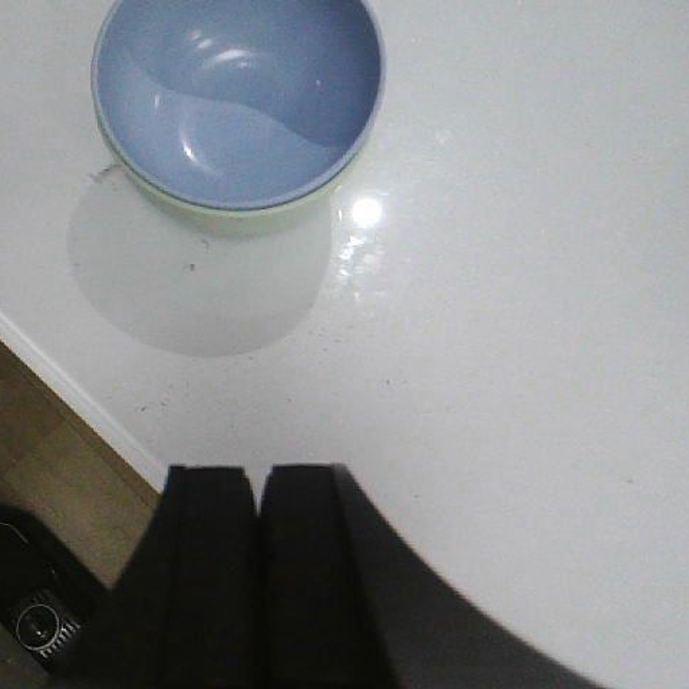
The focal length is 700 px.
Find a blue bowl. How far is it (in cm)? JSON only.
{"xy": [236, 104], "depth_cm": 38.4}
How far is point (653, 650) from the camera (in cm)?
31.2
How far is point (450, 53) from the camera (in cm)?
42.9
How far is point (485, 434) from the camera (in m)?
0.345
